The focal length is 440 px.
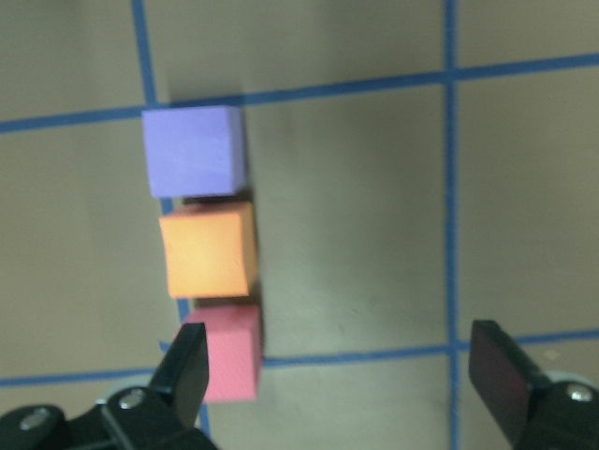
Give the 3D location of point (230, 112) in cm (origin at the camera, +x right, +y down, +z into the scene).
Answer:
(-5.5, -7.9, 31.4)

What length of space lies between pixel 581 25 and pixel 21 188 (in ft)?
1.567

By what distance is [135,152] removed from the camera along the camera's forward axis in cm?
36.7

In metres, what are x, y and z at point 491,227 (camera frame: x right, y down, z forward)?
(0.159, 0.003, 0.376)

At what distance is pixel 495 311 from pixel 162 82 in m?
0.348

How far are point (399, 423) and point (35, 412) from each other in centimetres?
38.9

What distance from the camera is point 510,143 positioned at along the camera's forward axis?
14.18 inches

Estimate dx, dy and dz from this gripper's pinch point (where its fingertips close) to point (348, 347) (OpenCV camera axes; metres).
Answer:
(0.027, 0.075, 0.244)

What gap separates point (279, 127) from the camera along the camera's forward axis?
1.184 ft

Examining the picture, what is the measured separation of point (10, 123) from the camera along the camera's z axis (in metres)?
0.363

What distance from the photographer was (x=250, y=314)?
1.231 ft

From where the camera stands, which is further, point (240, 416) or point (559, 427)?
point (240, 416)

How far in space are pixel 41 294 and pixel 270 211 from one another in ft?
0.733

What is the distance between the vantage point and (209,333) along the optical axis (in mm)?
342

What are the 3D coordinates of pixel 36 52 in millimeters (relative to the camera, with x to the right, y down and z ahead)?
(-218, -137, 351)

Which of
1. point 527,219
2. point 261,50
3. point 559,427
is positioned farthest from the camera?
point 527,219

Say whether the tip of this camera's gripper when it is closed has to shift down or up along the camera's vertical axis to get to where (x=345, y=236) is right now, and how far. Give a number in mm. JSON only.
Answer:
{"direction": "up", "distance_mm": 27}

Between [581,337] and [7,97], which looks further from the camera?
[581,337]

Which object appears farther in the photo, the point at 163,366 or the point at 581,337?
the point at 581,337

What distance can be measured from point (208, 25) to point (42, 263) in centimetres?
25.2

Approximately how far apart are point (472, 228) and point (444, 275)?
47 millimetres

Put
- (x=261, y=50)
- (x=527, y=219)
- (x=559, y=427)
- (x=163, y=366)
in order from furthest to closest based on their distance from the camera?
(x=527, y=219), (x=261, y=50), (x=163, y=366), (x=559, y=427)

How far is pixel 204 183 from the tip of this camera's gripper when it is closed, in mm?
186

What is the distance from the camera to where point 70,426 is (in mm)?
98

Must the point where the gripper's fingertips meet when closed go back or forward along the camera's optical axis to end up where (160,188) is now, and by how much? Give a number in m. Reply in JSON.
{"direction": "forward", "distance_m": 0.153}

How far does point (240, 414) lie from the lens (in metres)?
0.421

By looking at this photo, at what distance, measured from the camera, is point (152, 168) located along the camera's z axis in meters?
0.310
